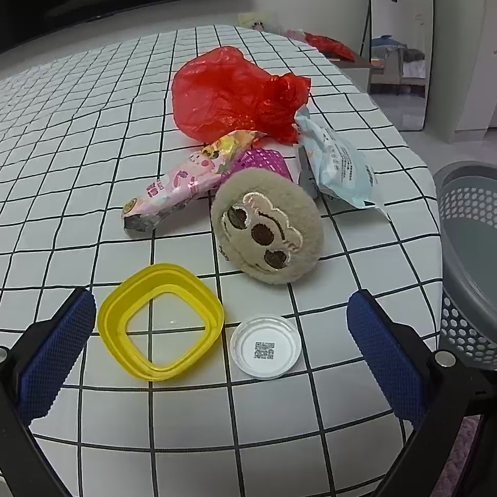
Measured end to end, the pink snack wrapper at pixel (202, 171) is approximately 11.7 cm.
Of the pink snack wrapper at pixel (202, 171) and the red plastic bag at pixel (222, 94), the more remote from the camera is the red plastic bag.
